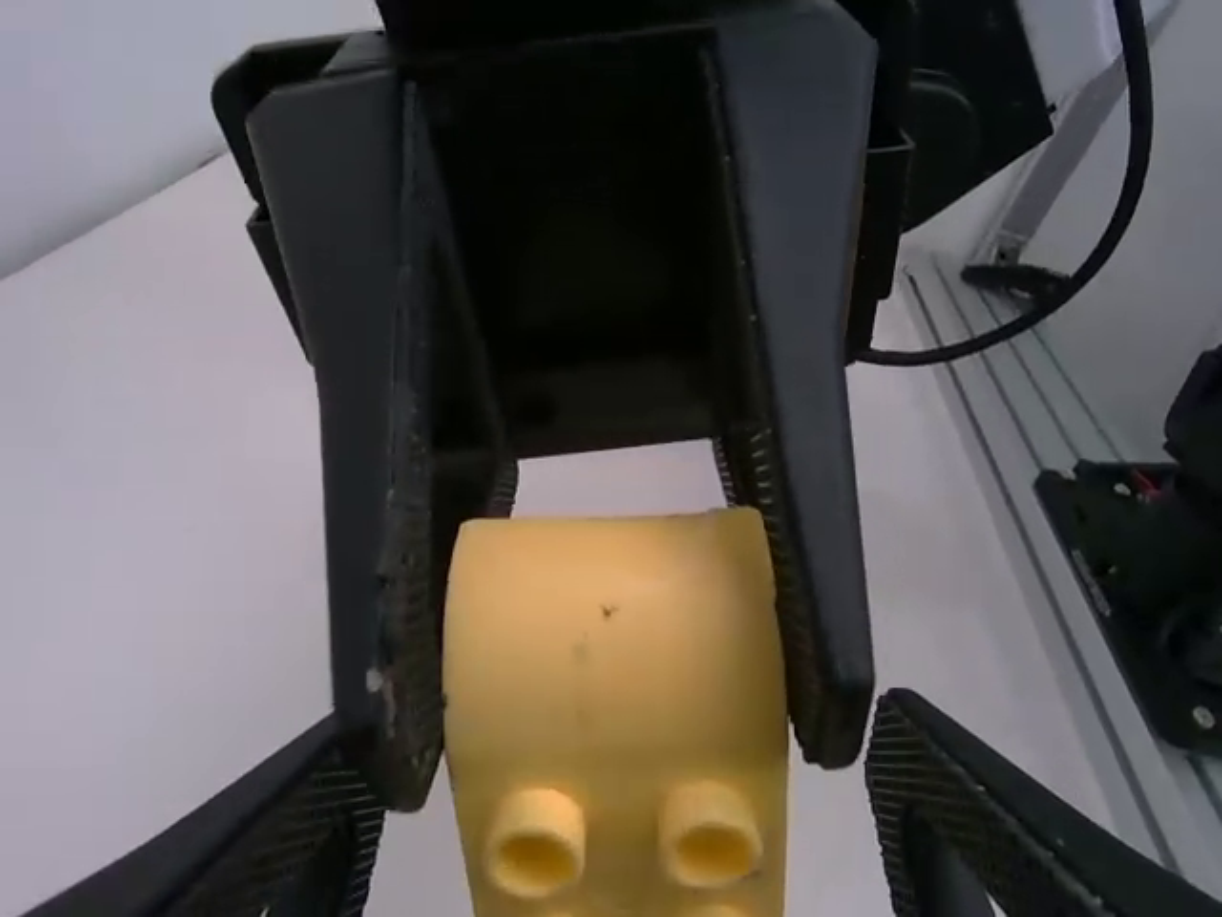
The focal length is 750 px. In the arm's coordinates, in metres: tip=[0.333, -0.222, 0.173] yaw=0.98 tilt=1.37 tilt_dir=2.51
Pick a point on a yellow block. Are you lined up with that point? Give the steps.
Yellow block: at (617, 661)
Spot straight below the gripper: (631, 736)
Error right in the picture ≈ -0.006 m
Error up in the picture ≈ -0.009 m (measured parallel to the ground, though from here the point appears above the landing spot)
Picture right, in the arm's axes = (cos(yaw), sin(yaw)) = (cos(0.98), sin(0.98)) = (0.557, 0.830)
Picture up, in the arm's axes = (-sin(yaw), cos(yaw)) = (-0.830, 0.557)
Move = error right · picture right + error up · picture up = -0.006 · (0.557, 0.830) + (-0.009) · (-0.830, 0.557) = (0.004, -0.010) m
Goal = tip + move = (0.333, -0.222) + (0.004, -0.010) = (0.337, -0.232) m
Distance to move = √(0.004² + (-0.010)²) = 0.011 m
Lined up (within 0.02 m)? 0.011 < 0.02, so yes
